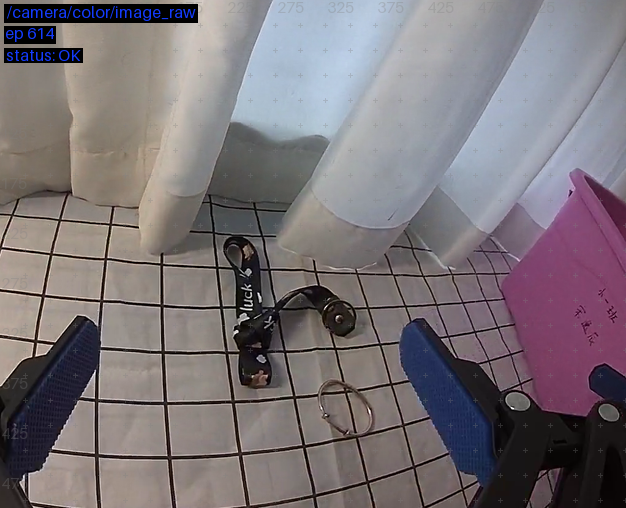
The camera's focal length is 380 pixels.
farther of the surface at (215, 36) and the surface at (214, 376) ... The surface at (214, 376)
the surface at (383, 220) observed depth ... 31.2 cm
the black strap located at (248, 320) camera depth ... 27.5 cm
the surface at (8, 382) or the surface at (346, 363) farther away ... The surface at (346, 363)
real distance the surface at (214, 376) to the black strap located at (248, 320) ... 4.9 cm
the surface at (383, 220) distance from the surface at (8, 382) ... 28.6 cm
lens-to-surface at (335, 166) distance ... 28.4 cm
